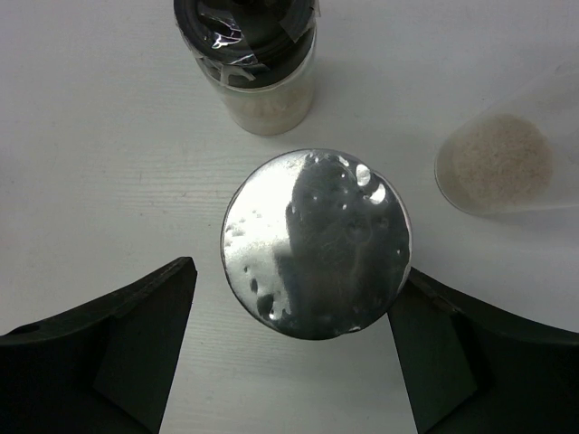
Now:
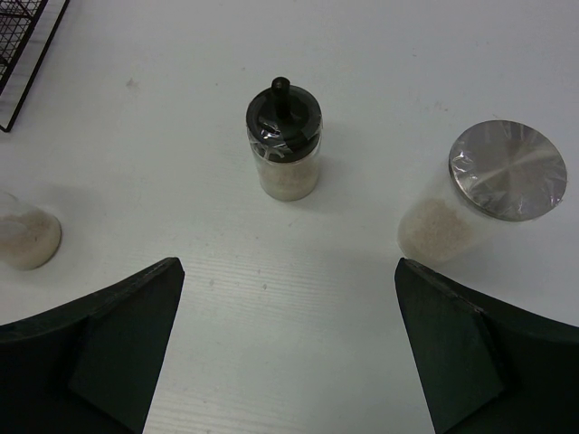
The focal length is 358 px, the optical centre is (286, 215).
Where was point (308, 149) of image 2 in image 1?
[297, 59]
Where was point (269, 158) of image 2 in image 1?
[229, 83]
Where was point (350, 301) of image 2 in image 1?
hidden
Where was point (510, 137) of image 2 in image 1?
out of view
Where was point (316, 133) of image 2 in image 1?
[308, 27]
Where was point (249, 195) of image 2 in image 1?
[214, 132]
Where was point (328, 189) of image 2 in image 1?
[331, 110]
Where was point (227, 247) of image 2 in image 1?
[194, 213]
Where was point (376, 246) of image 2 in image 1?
[406, 190]
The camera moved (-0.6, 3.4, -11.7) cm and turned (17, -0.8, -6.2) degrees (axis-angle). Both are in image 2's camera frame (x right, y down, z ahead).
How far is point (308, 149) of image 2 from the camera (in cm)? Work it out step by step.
Match in image 1: (297, 59)
Lens distortion: small
Corrected for the turn = (297, 59) rotated by (-17, 0.8, 6.2) degrees = (311, 176)
Disparity in y = 176 - 149 = 27 px
Pixels from centre = 176 - 215 = -39 px
Depth = (focal length * move down - pixels from centre * move ahead) / disparity = (358 * 3.4 - (-39) * (-11.7)) / 27 = (1217.2 - 456.3) / 27 = 760.9 / 27 = 28.2 cm
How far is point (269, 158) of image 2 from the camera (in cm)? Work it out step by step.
Match in image 1: (229, 83)
Lens distortion: small
Corrected for the turn = (229, 83) rotated by (-17, 0.8, 6.2) degrees = (246, 190)
Disparity in y = 190 - 158 = 32 px
Pixels from centre = 190 - 215 = -25 px
Depth = (focal length * move down - pixels from centre * move ahead) / disparity = (358 * 3.4 - (-25) * (-11.7)) / 32 = (1217.2 - 292.5) / 32 = 924.7 / 32 = 28.9 cm
